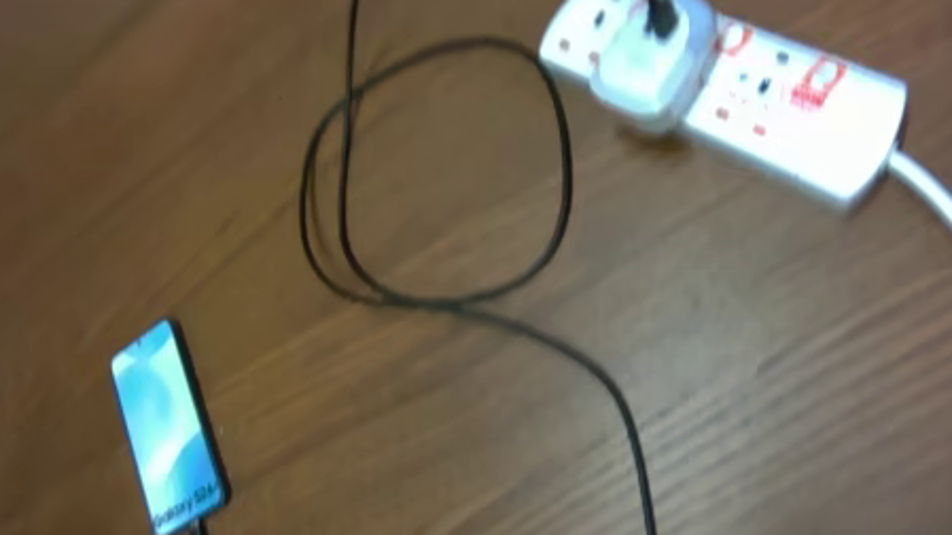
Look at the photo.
Question: What's the span of the phone near (172, 442) along its longest direction?
Answer: 0.154 meters

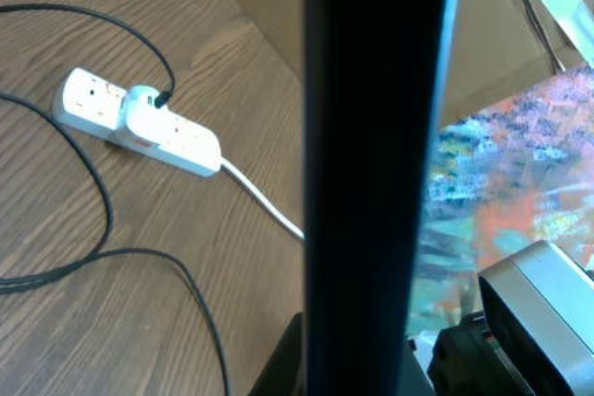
Question: What's the span of the white socket strip near (112, 114) along its longest direction?
Answer: 0.200 meters

